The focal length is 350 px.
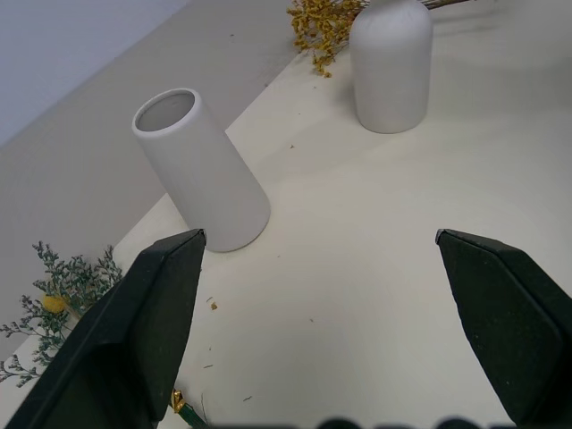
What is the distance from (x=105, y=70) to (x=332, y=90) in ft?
1.560

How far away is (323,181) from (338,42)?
0.231m

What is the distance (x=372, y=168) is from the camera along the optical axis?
35.4 centimetres

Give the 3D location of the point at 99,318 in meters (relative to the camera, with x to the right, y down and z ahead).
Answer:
(-0.033, 0.018, 0.062)

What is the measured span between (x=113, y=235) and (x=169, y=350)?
345 millimetres

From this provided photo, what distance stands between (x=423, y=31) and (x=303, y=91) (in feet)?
0.627

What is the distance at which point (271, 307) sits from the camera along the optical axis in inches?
11.49

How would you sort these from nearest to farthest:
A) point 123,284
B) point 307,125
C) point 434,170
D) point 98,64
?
point 123,284
point 434,170
point 307,125
point 98,64

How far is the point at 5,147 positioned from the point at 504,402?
739 mm

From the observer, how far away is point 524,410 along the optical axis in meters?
0.068

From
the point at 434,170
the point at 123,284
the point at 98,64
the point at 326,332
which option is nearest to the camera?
the point at 123,284

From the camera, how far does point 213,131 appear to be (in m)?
0.264

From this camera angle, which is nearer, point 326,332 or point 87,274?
point 326,332

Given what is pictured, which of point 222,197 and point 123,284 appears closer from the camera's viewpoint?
point 123,284

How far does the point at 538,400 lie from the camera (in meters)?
0.064

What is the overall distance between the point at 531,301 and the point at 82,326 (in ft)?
0.266

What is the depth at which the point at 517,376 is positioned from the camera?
0.228 feet

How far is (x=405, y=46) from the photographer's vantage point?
0.989ft

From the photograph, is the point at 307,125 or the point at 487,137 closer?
the point at 487,137

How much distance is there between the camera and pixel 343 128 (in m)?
0.401

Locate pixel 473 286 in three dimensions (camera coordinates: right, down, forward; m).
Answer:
(0.045, 0.017, 0.085)

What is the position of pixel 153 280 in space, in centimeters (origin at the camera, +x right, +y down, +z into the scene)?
(-2.6, 1.3, 6.9)

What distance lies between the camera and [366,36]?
30.9 centimetres
